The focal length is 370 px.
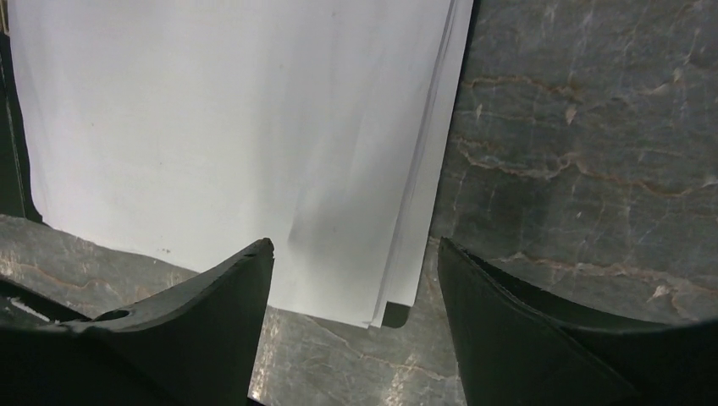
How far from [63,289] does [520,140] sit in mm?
282

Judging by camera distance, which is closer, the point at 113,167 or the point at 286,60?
the point at 286,60

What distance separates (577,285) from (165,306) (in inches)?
5.94

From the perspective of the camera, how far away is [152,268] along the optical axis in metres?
0.209

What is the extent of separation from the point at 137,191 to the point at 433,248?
0.509ft

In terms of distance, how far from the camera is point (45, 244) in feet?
0.744

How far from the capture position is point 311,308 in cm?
18.7

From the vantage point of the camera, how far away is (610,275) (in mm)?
146

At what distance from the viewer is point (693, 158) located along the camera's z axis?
128mm

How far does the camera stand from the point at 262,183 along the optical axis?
172 millimetres

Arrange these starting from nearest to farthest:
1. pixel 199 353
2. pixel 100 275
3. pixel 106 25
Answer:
pixel 199 353, pixel 106 25, pixel 100 275

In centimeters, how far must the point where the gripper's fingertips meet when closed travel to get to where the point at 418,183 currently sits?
3.8

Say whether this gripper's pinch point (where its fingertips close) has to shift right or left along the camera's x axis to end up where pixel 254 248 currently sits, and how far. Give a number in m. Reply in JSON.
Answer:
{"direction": "left", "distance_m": 0.035}

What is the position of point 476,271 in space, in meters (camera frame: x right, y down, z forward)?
(0.033, 0.019, 0.103)

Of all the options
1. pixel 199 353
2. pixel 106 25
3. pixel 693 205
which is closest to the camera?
pixel 199 353

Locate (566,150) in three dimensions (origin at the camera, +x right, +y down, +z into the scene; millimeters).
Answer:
(79, -20, 137)

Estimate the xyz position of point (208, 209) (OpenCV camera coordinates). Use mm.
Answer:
(-75, 2, 183)

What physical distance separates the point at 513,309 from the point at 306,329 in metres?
0.137

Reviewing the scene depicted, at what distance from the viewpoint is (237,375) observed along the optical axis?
106 mm

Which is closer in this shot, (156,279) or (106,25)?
(106,25)

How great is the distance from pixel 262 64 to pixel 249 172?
4.8 cm

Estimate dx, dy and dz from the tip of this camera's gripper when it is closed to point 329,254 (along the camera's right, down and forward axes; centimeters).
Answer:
(-1.2, 0.7, 2.5)

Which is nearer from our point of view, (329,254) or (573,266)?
(573,266)

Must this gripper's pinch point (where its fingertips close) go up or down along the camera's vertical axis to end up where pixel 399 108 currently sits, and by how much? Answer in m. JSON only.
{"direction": "up", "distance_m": 0.056}

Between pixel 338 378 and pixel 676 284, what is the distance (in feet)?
0.518

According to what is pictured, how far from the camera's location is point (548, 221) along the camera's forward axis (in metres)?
0.146

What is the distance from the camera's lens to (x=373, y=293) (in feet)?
0.576
